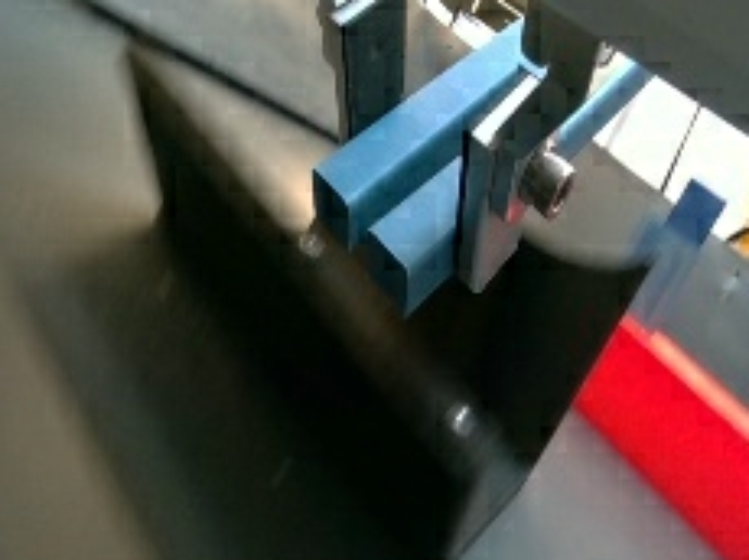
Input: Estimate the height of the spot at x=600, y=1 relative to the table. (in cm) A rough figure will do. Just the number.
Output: 9
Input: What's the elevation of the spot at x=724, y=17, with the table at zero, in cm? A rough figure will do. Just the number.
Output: 9
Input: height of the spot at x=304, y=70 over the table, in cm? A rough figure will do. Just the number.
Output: 3
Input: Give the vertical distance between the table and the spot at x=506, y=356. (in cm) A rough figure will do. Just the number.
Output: 3
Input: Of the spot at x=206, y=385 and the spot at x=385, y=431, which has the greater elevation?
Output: spot at x=385, y=431
